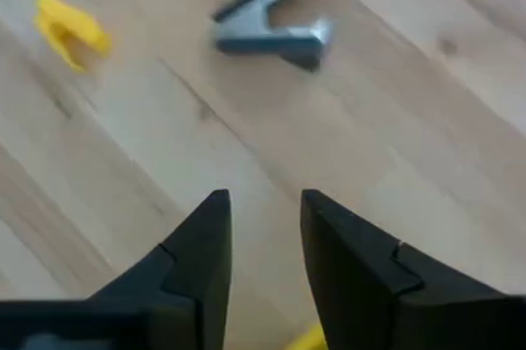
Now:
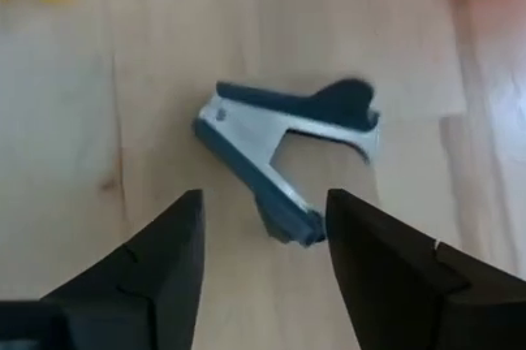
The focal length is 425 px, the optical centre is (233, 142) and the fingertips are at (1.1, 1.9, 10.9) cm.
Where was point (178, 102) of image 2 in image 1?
[202, 44]
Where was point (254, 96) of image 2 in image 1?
[234, 4]
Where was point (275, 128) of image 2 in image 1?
[257, 10]
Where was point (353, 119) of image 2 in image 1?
out of view
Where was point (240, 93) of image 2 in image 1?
[226, 10]
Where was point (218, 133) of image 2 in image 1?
[231, 40]
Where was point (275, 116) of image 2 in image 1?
[253, 3]
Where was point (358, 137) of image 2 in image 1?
out of view
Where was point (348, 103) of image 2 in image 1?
out of view
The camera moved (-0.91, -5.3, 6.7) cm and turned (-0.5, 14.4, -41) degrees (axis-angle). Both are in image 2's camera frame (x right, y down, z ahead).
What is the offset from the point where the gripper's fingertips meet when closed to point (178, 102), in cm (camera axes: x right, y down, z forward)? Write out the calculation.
Same point in image 1: (202, 44)
Lens distortion: small
Corrected for the turn = (202, 44) rotated by (0.5, -14.4, 41) degrees = (177, 4)
Disparity in y = 4 - 102 = -98 px
Pixels from centre = 4 - 142 = -138 px
Depth = (focal length × move down - pixels from centre × move ahead) / disparity = (425 × (-5.3) - (-138) × 6.7) / (-98) = (-2252.5 - (-924.6)) / (-98) = -1327.9 / (-98) = 13.6 cm
Right of the camera = (x - centre x) × depth / focal length = (178 - 233) × 13.6 / 425 = -1.8 cm
Down from the camera = (y - centre y) × depth / focal length = (102 - 142) × 13.6 / 425 = -1.3 cm
From the fingertips = (right, down, depth) - fingertips = (-1.8, -1.3, 13.6) - (1.1, 1.9, 10.9) = (-2.9, -3.2, 2.7) cm
Between the fingers? no
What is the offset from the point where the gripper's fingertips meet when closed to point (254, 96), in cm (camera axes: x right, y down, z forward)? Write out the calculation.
Same point in image 1: (234, 4)
Lens distortion: small
Corrected for the turn = (234, 4) rotated by (0.5, -14.4, 41) degrees = (228, -2)
Disparity in y = -2 - 96 = -98 px
Pixels from centre = -2 - 142 = -144 px
Depth = (focal length × move down - pixels from centre × move ahead) / disparity = (425 × (-5.3) - (-144) × 6.7) / (-98) = (-2252.5 - (-964.8)) / (-98) = -1287.7 / (-98) = 13.1 cm
Right of the camera = (x - centre x) × depth / focal length = (254 - 233) × 13.1 / 425 = 0.6 cm
Down from the camera = (y - centre y) × depth / focal length = (96 - 142) × 13.1 / 425 = -1.4 cm
From the fingertips = (right, down, depth) - fingertips = (0.6, -1.4, 13.1) - (1.1, 1.9, 10.9) = (-0.5, -3.3, 2.2) cm
Between the fingers? no
